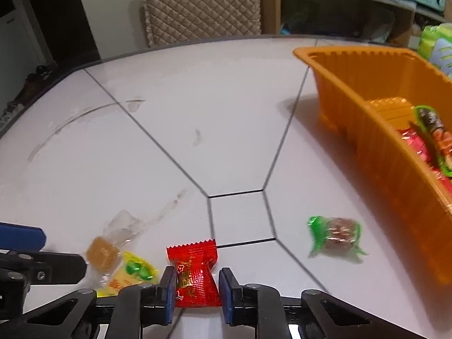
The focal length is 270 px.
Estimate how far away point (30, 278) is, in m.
0.117
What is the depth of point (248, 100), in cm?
29.0
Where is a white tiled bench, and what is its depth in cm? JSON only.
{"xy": [126, 161], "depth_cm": 25.6}
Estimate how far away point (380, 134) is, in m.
0.163
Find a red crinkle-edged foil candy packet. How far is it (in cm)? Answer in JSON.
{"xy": [194, 274], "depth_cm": 14.5}
